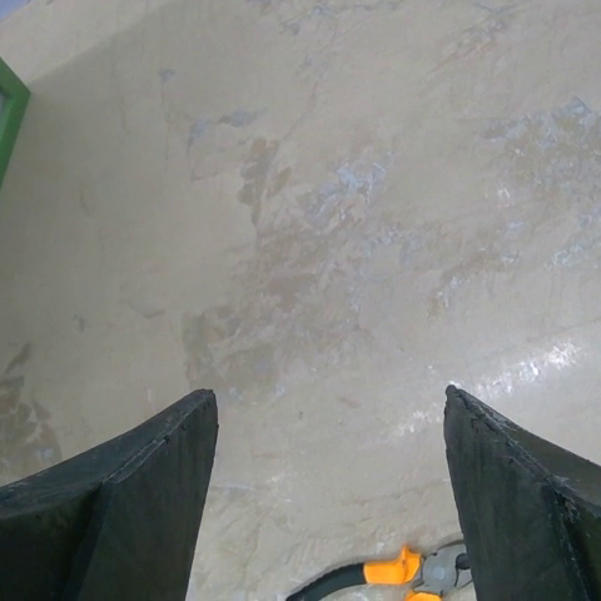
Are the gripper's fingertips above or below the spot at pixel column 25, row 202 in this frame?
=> below
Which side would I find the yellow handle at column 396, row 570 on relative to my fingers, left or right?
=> right
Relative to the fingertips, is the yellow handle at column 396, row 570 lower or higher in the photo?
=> lower
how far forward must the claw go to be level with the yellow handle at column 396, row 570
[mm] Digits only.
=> 29
